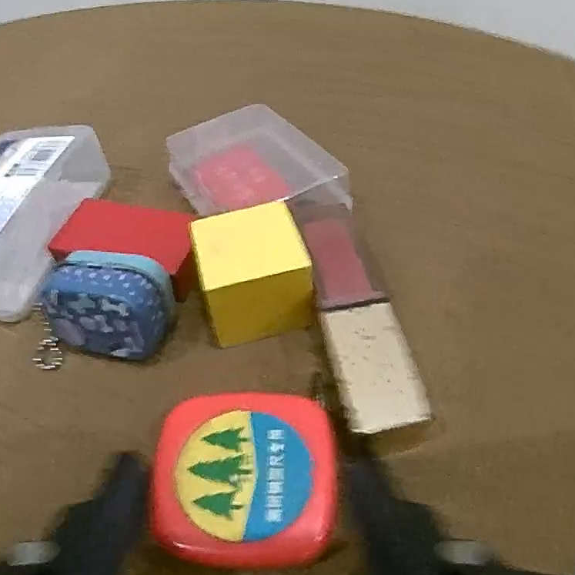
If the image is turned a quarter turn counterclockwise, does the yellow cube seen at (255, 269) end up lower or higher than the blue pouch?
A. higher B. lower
A
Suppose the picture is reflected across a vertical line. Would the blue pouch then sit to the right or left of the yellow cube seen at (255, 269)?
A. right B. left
A
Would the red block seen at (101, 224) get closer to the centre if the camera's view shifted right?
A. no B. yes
A
